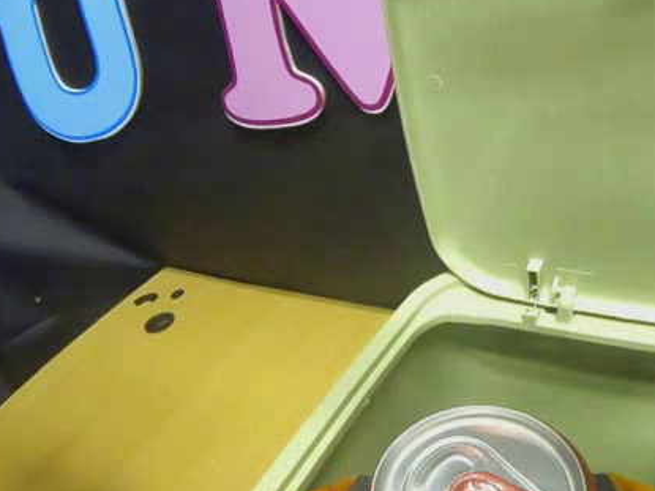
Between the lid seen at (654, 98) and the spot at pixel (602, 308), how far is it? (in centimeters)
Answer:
approximately 10.7 cm
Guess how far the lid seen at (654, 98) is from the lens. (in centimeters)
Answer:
approximately 13.2 cm
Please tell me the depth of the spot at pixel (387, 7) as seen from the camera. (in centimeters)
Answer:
approximately 16.1 cm
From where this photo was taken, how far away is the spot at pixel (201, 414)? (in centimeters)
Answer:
approximately 51.9 cm
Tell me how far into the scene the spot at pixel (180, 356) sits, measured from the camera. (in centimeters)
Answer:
approximately 62.4 cm
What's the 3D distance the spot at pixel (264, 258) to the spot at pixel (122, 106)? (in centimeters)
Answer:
approximately 27.3 cm
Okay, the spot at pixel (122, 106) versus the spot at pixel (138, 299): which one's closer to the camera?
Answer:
the spot at pixel (122, 106)
